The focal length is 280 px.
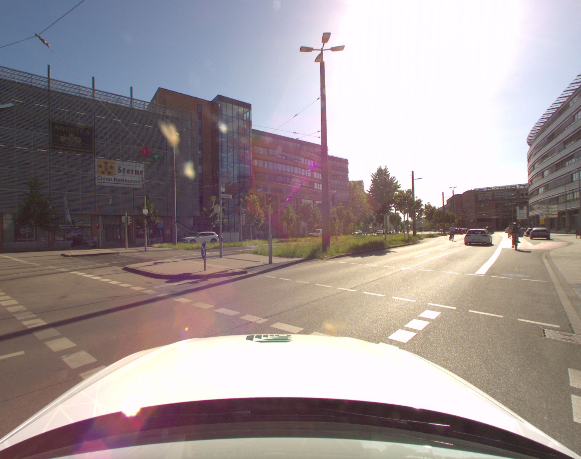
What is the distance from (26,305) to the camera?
521 centimetres

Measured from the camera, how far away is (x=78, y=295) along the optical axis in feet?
20.0

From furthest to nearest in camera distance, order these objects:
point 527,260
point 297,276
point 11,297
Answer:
1. point 527,260
2. point 297,276
3. point 11,297

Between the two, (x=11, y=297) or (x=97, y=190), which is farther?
(x=97, y=190)

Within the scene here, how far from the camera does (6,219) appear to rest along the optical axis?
108 ft

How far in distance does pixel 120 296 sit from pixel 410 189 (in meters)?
33.3

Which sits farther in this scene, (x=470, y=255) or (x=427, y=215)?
(x=427, y=215)

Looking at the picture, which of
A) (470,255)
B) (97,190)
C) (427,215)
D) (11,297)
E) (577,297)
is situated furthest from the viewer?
(427,215)

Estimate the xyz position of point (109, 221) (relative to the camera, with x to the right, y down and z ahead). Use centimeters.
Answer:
(-2946, -125, 4242)

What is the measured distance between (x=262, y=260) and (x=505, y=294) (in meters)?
9.02

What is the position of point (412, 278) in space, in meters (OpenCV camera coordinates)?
(3.63, 1.48, 8.86)

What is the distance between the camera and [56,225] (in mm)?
36357

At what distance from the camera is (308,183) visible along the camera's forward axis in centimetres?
7876

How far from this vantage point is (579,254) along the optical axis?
49.1 ft

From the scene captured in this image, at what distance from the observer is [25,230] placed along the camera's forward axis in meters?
34.2

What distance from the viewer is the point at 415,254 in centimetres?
1661

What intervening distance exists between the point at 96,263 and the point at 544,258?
71.7 feet

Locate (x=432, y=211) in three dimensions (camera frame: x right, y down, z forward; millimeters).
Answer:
(25268, -3208, 53028)

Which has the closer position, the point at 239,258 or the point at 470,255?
the point at 239,258

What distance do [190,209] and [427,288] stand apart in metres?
46.6

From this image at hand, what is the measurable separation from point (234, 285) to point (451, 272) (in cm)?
752

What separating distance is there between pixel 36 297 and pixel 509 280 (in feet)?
41.2

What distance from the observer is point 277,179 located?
69.4 metres
